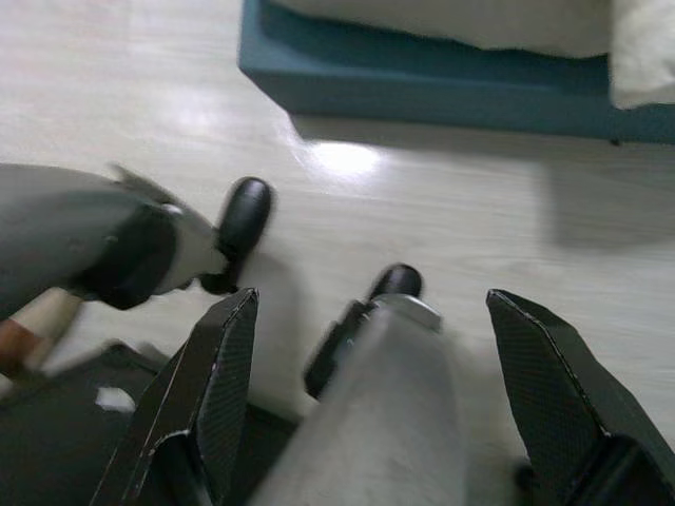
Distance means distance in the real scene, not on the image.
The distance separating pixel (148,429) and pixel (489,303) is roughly 8.7cm.
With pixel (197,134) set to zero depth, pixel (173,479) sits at -61.8cm.
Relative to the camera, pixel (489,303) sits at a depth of 11.5cm.
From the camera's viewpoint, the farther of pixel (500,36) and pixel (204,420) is pixel (500,36).
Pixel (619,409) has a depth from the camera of 6.9cm.
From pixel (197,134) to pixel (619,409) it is 70.4cm.
